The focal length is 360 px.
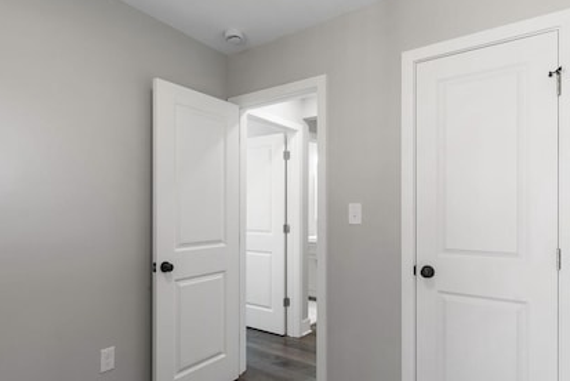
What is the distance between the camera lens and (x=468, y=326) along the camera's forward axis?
5.88 ft

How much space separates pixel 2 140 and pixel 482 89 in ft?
7.38

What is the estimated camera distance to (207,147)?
2.50 metres

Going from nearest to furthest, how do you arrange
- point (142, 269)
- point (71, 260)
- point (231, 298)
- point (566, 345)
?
1. point (566, 345)
2. point (71, 260)
3. point (142, 269)
4. point (231, 298)

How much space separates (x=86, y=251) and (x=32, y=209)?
1.11ft

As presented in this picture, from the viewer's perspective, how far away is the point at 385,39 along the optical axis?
2131mm

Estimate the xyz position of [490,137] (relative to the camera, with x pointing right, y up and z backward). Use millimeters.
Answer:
(989, 249, -1781)

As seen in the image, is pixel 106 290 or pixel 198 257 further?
pixel 198 257

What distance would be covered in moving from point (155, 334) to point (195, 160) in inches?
43.4

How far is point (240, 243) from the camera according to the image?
2.76 m

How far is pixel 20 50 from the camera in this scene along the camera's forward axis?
1.72 m

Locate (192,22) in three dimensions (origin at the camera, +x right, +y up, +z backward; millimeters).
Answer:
(-595, 1064, -2401)

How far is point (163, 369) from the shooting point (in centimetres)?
210

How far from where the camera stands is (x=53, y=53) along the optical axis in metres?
1.85

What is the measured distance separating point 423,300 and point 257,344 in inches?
76.8

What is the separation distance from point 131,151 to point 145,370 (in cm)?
134

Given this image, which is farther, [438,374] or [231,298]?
[231,298]

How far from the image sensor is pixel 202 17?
2.34 metres

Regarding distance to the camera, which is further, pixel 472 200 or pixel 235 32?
pixel 235 32

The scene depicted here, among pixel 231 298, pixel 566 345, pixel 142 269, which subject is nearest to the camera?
pixel 566 345

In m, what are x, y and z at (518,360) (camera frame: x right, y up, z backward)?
(1.09, -0.80, -1.66)

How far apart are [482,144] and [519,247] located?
0.52 metres

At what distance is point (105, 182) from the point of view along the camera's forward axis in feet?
6.62
